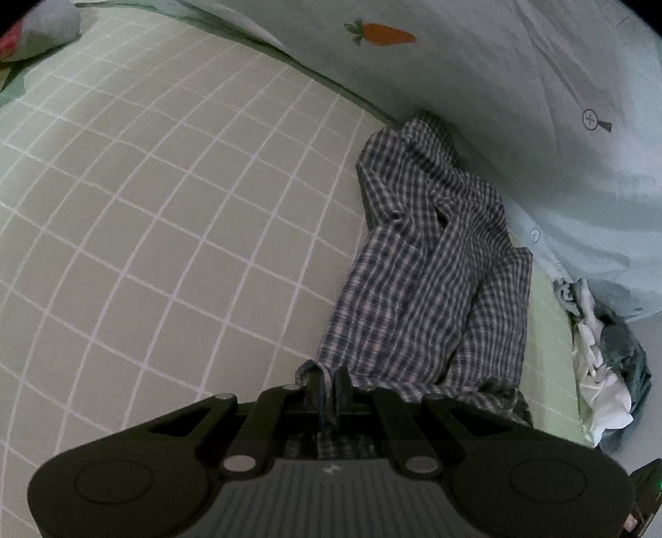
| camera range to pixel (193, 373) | 16.8 cm |
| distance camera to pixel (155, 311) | 16.6 cm |
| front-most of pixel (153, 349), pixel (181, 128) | pixel (153, 349) |
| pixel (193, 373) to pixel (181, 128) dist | 19.7 cm |
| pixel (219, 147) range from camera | 22.2 cm |
